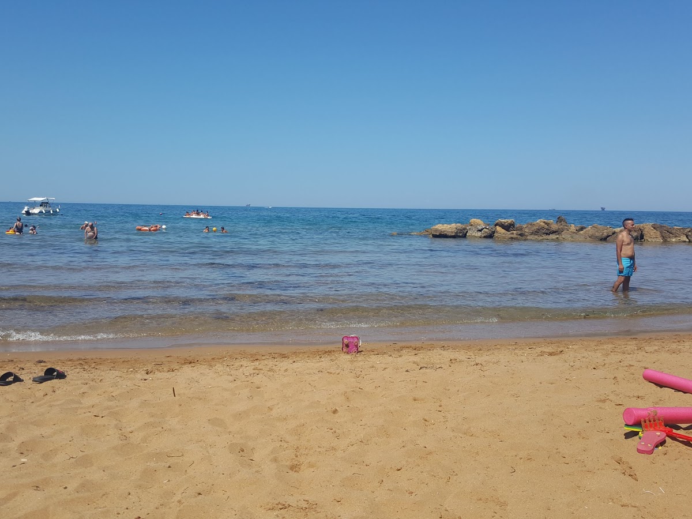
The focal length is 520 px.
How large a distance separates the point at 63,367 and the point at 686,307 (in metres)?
12.2

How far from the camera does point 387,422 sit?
4.54 metres

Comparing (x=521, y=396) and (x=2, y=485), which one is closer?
(x=2, y=485)

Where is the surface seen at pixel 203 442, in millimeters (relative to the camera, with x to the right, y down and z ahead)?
(-1153, 1472, 4139)

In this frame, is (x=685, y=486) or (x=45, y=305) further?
(x=45, y=305)

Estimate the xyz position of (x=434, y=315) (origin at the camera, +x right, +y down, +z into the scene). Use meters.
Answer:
(1.71, 1.10, 10.37)

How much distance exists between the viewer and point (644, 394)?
16.9 feet

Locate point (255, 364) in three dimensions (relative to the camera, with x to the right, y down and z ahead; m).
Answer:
(-1.14, 1.32, 6.46)

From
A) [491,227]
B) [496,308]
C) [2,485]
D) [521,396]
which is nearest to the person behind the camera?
[2,485]

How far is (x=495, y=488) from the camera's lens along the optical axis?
3.57 meters

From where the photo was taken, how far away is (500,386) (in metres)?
5.41

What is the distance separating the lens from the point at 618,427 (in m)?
4.40

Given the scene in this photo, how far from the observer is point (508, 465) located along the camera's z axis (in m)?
3.85

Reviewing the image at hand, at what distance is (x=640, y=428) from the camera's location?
427 cm

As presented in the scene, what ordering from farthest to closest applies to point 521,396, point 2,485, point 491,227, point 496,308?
point 491,227 → point 496,308 → point 521,396 → point 2,485

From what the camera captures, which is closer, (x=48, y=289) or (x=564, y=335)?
(x=564, y=335)

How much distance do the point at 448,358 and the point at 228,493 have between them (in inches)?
153

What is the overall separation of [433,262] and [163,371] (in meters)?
15.3

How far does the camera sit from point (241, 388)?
5.39 m

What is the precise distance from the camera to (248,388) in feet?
17.7

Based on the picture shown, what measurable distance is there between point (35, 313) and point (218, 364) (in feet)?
17.0

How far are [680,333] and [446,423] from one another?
6.79m

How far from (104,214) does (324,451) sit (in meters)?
79.4
